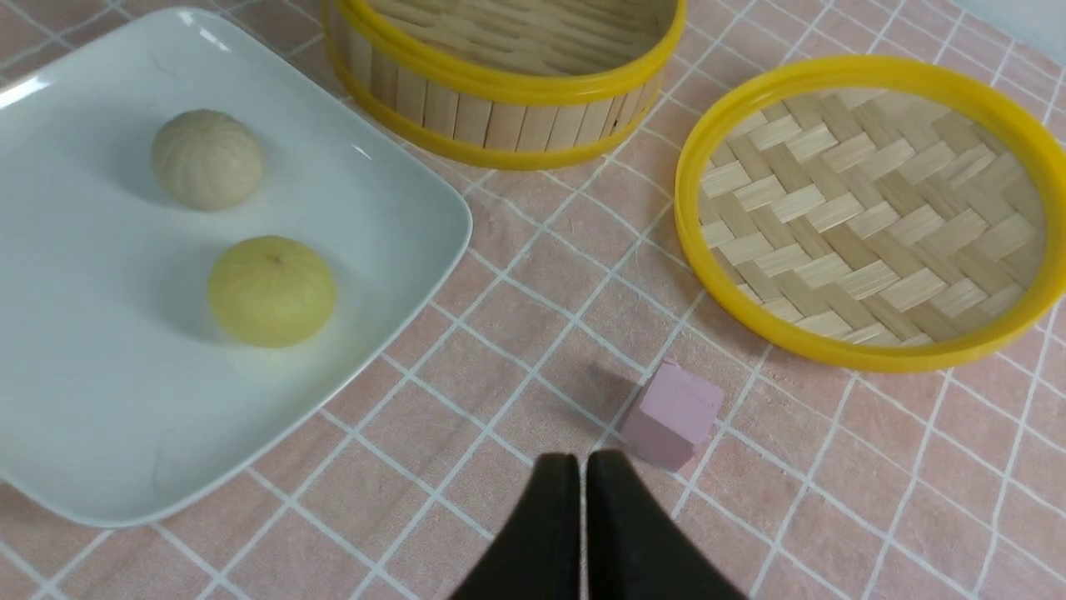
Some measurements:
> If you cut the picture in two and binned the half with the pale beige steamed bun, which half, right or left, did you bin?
Left
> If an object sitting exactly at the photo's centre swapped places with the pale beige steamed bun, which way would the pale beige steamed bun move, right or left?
Right
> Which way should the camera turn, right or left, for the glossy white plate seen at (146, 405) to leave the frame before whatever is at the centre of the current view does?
Right
